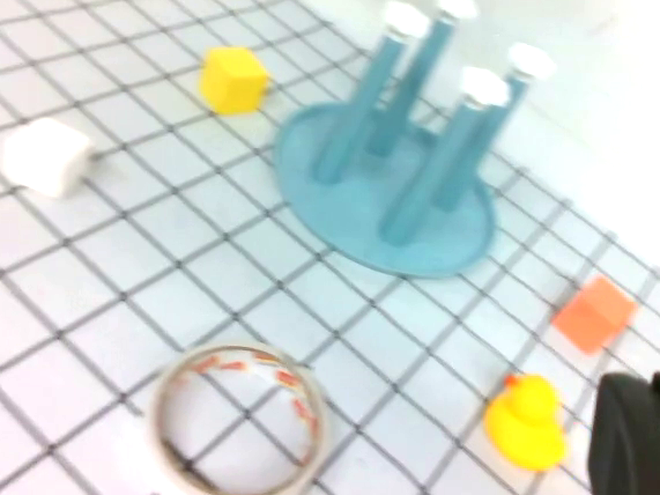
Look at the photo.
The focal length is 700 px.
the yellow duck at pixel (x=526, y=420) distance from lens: 16 inches
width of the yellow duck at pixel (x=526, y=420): 2 inches
